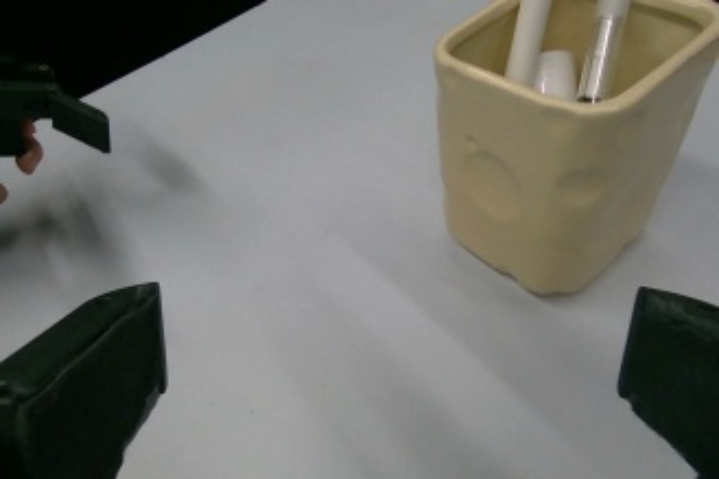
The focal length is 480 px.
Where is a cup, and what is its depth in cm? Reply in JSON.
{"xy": [567, 143], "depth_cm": 15.7}
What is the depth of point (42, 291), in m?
0.316
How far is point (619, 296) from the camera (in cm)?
22.0
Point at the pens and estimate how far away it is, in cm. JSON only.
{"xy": [556, 77], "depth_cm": 21.0}
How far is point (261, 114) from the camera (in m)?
0.390
